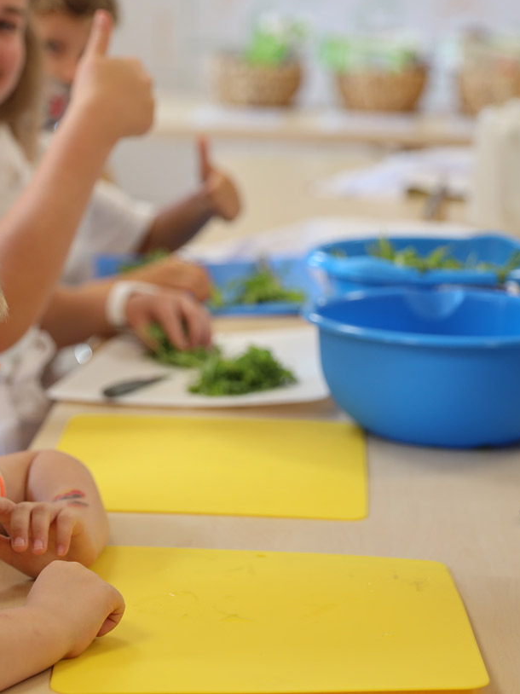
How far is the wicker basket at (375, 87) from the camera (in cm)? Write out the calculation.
Opposite edges: (336, 88), (426, 79)
Physical size ≈ 29.9 cm
Size in pixels = √((426 - 336)² + (88 - 79)²) = 90 px
Focal length ≈ 1240 px
Depth = focal length × physical size / size in pixels = 1240 × 29.9 / 90 = 412.0 cm
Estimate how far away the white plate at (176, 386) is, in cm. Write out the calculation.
Opposite edges: (49, 390), (322, 372)
Physical size ≈ 31.2 cm
Size in pixels = √((322 - 49)² + (390 - 372)²) = 274 px
Depth = focal length × physical size / size in pixels = 1240 × 31.2 / 274 = 141.2 cm
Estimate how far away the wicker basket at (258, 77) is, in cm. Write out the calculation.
Opposite edges: (214, 72), (301, 82)
Physical size ≈ 29.1 cm
Size in pixels = √((301 - 214)² + (82 - 72)²) = 88 px
Depth = focal length × physical size / size in pixels = 1240 × 29.1 / 88 = 410.0 cm
